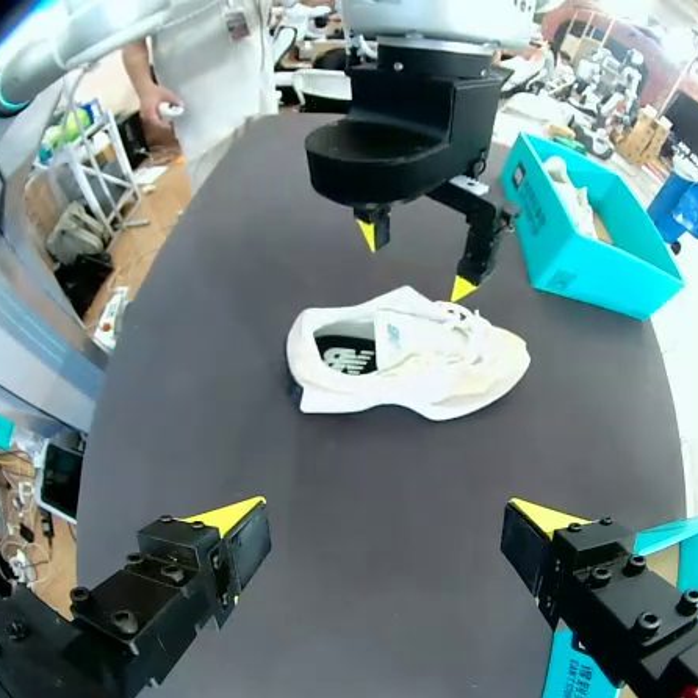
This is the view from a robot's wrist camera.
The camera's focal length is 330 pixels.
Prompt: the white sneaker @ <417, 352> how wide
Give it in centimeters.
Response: 12.2 cm wide.

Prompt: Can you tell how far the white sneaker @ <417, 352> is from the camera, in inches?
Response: I'd estimate 12.5 in.

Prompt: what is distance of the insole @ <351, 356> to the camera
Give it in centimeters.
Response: The camera is 36.0 cm from the insole @ <351, 356>.

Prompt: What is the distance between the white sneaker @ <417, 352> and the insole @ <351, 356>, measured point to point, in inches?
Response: Just about 3.2 in.

